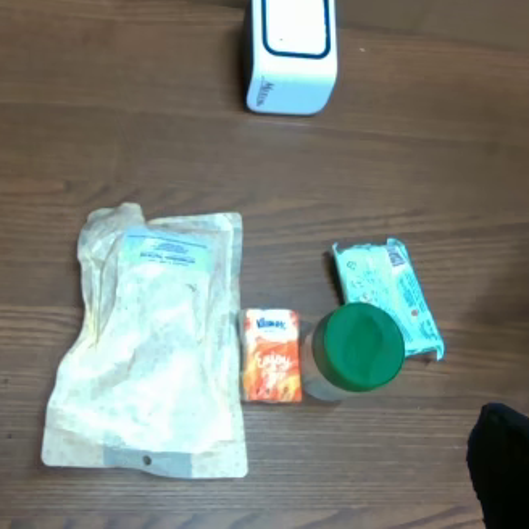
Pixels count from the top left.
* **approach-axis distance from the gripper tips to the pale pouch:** 232 millimeters
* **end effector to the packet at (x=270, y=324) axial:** 294 millimeters
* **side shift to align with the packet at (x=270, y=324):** right 42 millimeters
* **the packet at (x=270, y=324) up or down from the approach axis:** down
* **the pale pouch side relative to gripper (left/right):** left
